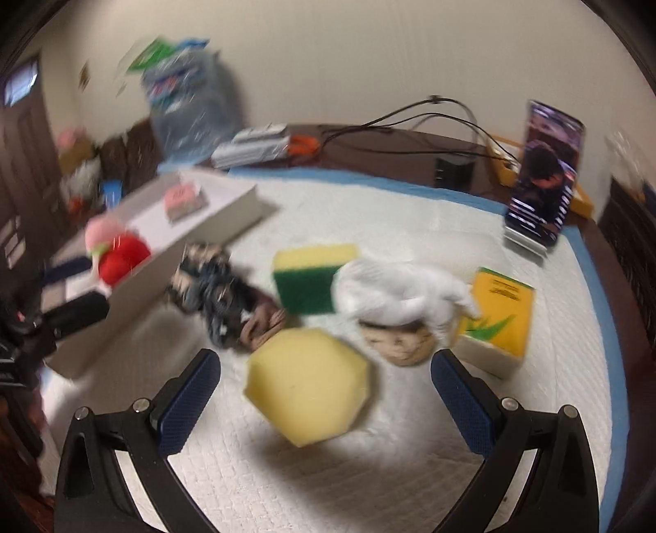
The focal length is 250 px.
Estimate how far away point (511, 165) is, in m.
0.326
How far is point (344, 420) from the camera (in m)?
0.108
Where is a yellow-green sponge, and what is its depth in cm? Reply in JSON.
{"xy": [314, 279], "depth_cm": 16.1}
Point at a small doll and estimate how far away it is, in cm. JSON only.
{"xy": [402, 299], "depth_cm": 11.7}
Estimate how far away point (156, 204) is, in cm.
36.2
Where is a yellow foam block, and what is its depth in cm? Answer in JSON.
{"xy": [308, 386], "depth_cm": 11.7}
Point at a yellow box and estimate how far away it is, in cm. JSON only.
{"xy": [500, 316], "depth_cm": 13.4}
